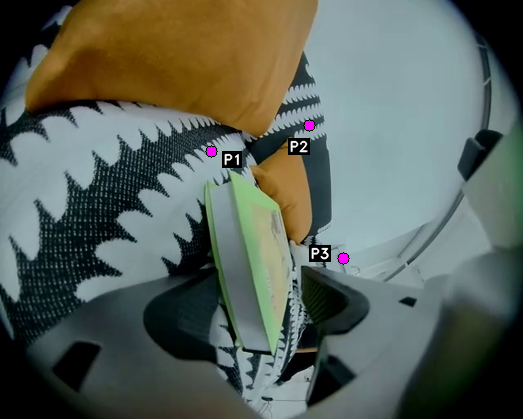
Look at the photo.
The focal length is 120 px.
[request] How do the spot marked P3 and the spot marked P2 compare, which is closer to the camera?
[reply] the spot marked P2
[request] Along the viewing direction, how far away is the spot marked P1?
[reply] approximately 14.2cm
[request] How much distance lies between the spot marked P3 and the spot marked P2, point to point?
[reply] approximately 109.4cm
